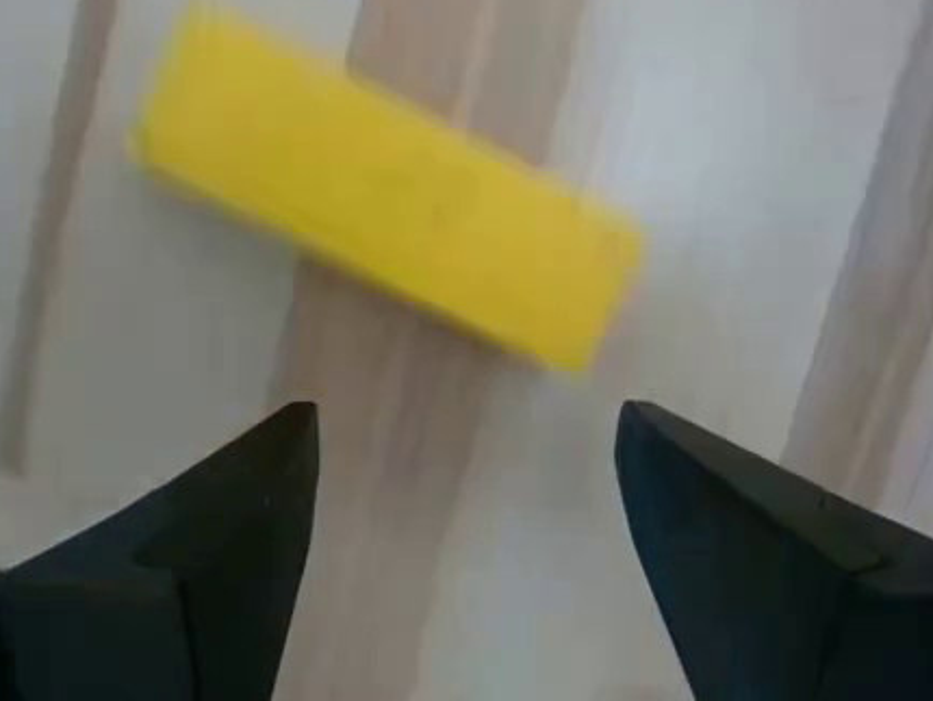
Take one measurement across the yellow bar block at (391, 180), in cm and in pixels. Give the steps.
True size ≈ 2.5 cm
Endpoints: (347, 269), (425, 114)
Size in the image = √((425 − 347)² + (269 − 114)²) = 174 px
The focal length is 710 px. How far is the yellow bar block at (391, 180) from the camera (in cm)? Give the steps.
Depth = focal length × true size ÷ size in the image = 710 × 2.5 ÷ 174 = 10.2 cm
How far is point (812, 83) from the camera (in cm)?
11.8
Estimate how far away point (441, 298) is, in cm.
10.6
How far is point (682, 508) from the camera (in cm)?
8.5
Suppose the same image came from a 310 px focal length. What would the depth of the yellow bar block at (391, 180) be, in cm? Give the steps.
Depth = focal length × true size ÷ size in the image = 310 × 2.5 ÷ 174 = 4.5 cm
